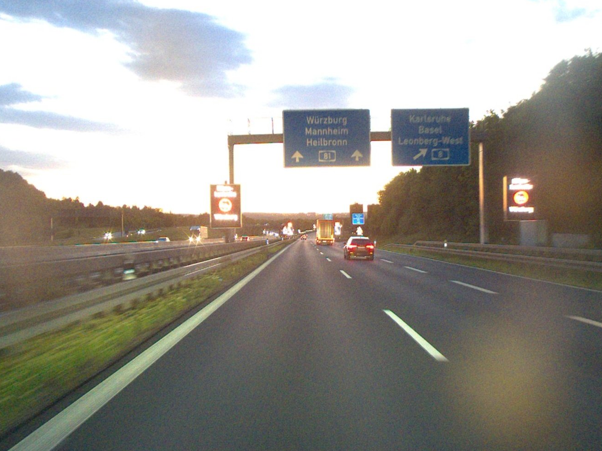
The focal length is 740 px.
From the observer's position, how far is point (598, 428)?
19.4 ft

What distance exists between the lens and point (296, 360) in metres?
9.19

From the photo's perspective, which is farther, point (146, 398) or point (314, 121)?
point (314, 121)

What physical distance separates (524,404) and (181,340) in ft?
18.4

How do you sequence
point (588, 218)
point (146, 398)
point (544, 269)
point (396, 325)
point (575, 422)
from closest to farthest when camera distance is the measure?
point (575, 422), point (146, 398), point (396, 325), point (544, 269), point (588, 218)

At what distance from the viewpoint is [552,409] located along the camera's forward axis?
6.65 m

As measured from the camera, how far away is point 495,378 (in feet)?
26.5

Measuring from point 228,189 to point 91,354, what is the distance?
33806mm

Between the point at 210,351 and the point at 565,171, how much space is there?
38211 millimetres

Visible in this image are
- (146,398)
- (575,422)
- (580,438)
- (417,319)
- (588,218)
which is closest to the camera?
(580,438)

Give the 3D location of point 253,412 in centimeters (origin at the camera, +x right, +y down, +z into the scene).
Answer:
(-41, 156, 647)

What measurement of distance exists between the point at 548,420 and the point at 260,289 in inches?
597

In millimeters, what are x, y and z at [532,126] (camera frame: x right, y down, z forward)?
(16193, -6592, 51583)

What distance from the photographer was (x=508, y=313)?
1540 cm

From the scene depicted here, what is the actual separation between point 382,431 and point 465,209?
60699 millimetres

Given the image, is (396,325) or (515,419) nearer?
(515,419)

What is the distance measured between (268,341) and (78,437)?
5302 mm

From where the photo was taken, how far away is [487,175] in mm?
47004

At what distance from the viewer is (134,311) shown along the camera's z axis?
1421 cm

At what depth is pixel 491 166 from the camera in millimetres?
52750

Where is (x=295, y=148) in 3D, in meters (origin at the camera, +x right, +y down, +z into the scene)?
(-0.33, -4.61, 46.59)

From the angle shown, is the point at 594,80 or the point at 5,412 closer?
the point at 5,412

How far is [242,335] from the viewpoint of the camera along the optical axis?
1133 cm
